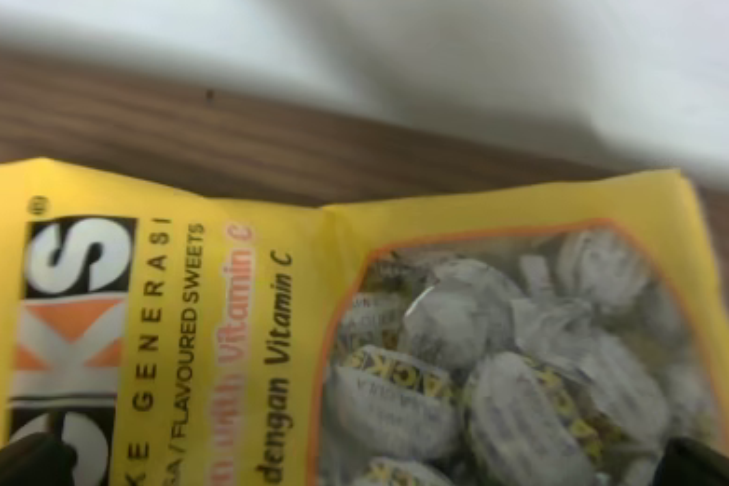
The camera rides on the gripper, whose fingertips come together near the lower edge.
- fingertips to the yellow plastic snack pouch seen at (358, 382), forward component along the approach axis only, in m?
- 0.016m more.
